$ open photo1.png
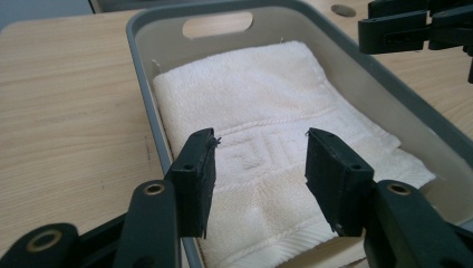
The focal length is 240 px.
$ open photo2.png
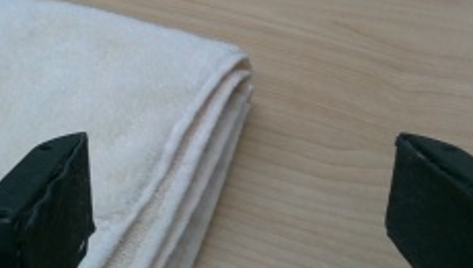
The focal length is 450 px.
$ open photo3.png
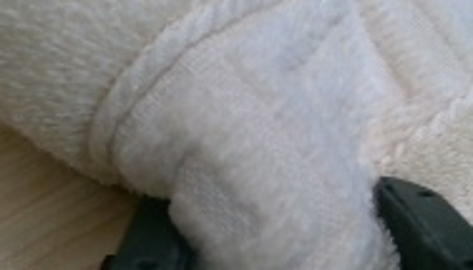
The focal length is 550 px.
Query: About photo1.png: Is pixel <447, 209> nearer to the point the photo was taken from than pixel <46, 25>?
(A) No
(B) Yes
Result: B
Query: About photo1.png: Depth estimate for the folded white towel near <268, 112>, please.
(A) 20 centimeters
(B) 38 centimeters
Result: A
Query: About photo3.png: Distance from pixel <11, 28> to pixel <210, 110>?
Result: 3 centimeters
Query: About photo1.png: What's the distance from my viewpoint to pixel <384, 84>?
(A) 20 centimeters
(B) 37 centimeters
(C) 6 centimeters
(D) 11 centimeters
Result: A
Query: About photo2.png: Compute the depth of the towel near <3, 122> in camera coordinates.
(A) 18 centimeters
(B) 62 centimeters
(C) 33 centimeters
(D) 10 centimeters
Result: A
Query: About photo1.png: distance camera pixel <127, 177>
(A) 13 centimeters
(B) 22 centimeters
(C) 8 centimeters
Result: B
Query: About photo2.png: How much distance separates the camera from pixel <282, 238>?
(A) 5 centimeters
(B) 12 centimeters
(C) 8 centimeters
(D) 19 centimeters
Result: D
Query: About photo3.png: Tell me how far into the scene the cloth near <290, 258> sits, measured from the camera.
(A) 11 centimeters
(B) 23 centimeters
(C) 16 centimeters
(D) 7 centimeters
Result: D
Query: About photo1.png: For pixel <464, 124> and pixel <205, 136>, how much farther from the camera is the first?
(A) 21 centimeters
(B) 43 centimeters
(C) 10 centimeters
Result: A
